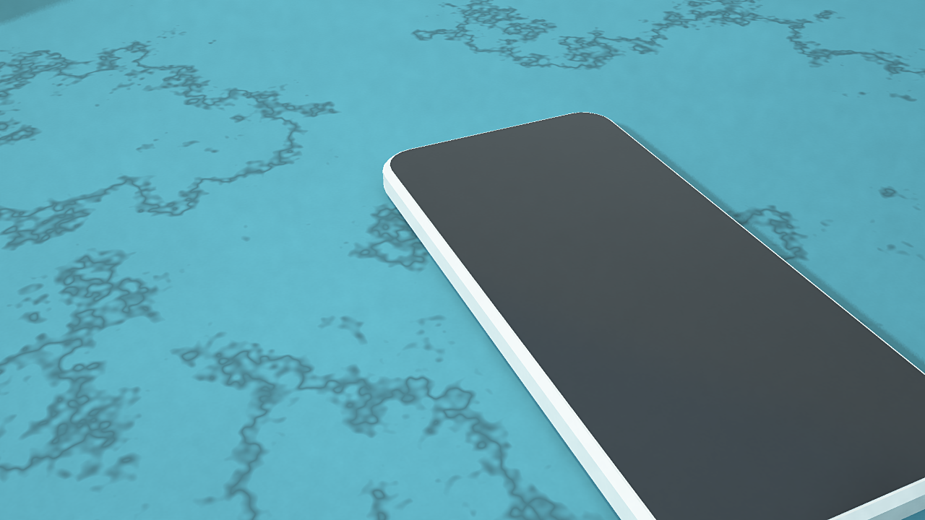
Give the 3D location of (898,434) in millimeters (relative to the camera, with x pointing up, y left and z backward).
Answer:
(-32, -80, -168)

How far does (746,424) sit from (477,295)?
0.063m

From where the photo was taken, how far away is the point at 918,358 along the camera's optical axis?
7.72 inches

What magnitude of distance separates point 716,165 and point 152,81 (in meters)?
0.185

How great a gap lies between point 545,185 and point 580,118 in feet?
0.129

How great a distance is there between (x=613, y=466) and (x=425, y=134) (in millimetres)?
142

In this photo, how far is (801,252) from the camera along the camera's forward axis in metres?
0.227

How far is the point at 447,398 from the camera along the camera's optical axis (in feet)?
0.613

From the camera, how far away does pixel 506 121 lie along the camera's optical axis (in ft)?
0.928

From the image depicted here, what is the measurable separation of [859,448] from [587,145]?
0.117 metres

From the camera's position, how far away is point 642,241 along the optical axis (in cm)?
21.7

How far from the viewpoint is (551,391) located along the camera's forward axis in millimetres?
178

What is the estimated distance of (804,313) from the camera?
195 millimetres

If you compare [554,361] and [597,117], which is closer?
[554,361]

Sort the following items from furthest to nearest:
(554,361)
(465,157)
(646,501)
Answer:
(465,157)
(554,361)
(646,501)

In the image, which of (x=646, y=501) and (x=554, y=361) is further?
(x=554, y=361)

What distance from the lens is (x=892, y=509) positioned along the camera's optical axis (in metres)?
0.157

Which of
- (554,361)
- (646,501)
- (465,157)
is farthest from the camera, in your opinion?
(465,157)

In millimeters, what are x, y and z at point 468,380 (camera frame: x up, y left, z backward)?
(-25, -1, -191)

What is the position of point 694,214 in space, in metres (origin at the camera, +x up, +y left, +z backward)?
(0.011, -0.057, -0.226)

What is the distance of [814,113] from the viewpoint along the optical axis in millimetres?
287

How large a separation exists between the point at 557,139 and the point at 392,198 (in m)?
0.050
